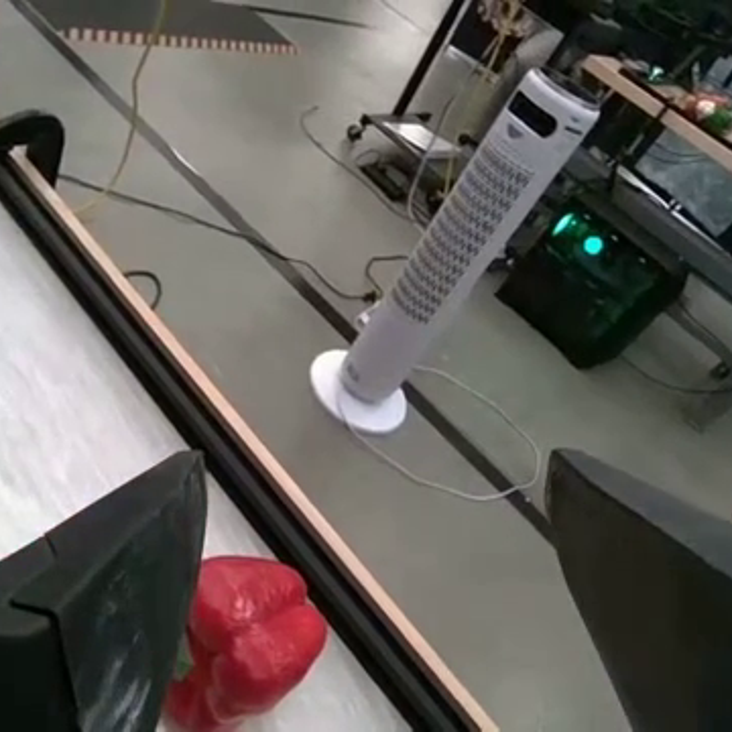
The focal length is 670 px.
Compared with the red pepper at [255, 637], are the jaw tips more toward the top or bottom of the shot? Top.
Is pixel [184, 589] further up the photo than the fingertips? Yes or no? No.
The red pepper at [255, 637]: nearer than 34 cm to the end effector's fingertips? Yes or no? Yes.
